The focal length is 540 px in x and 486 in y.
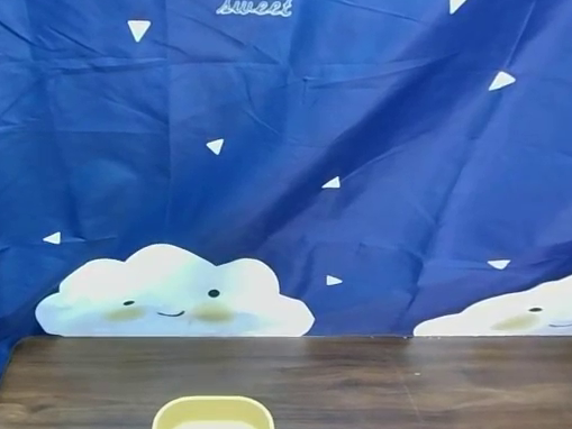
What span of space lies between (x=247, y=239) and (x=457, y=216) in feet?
0.925

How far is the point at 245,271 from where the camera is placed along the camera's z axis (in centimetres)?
81.7

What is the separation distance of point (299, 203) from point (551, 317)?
1.601 ft

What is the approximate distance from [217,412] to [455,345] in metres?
0.462

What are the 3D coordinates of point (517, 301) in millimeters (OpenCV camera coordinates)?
(360, 153, 880)

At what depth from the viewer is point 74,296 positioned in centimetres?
82.5

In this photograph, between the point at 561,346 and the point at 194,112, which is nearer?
the point at 194,112

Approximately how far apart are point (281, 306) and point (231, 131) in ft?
1.187

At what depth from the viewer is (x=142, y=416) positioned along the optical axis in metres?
0.794

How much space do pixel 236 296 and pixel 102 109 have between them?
0.391 metres

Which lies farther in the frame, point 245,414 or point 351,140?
point 245,414

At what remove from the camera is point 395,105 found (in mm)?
630

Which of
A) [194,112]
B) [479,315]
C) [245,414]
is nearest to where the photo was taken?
[194,112]

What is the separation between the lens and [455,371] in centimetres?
89.8

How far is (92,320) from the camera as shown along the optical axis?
34.24 inches

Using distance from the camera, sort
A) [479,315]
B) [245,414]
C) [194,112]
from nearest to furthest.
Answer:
[194,112] < [245,414] < [479,315]

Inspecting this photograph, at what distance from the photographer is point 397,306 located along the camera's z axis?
0.849 metres

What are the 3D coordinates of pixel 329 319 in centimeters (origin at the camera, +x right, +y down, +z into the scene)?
(7.3, 19.9, 91.2)

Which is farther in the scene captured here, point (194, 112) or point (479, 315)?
point (479, 315)

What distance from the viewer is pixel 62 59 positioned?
0.582 m

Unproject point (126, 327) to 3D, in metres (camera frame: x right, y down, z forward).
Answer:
(-0.275, 0.216, 0.890)

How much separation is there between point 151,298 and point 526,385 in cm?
61.7

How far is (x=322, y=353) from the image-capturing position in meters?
0.926
